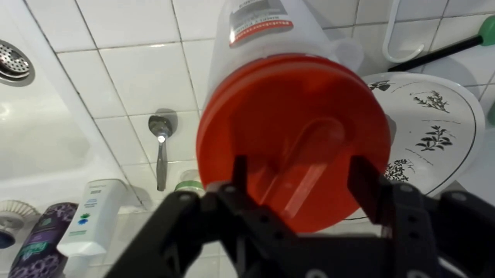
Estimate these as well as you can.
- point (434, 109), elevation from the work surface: 3.2 cm
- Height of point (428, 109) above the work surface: 2.7 cm
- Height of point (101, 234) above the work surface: 11.4 cm
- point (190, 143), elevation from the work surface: 0.0 cm
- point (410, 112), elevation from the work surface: 1.8 cm
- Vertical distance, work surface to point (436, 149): 3.8 cm
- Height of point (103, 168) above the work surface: 0.0 cm
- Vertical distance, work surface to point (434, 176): 5.5 cm
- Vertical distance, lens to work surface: 36.2 cm
